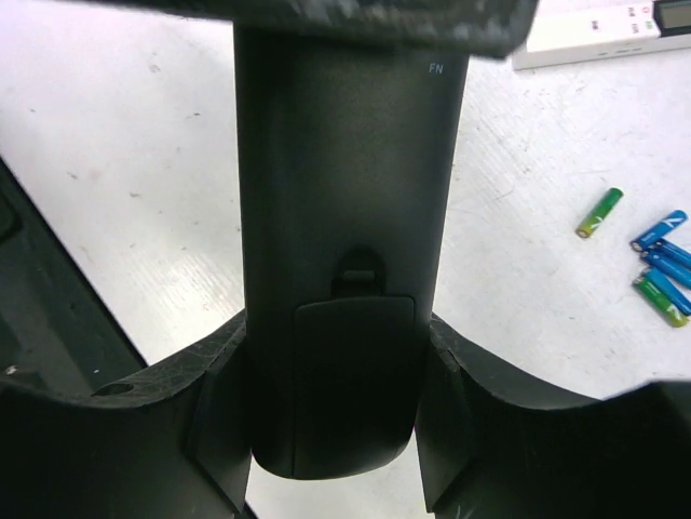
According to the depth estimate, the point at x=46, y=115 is 13.2 inches from the camera.
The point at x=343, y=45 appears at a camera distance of 3.0 inches.
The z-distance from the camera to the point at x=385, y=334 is 4.0 inches.
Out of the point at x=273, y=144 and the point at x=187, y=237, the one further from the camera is the point at x=187, y=237.
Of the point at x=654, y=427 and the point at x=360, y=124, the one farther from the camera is the point at x=360, y=124.
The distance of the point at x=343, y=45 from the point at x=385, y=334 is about 2.5 inches.
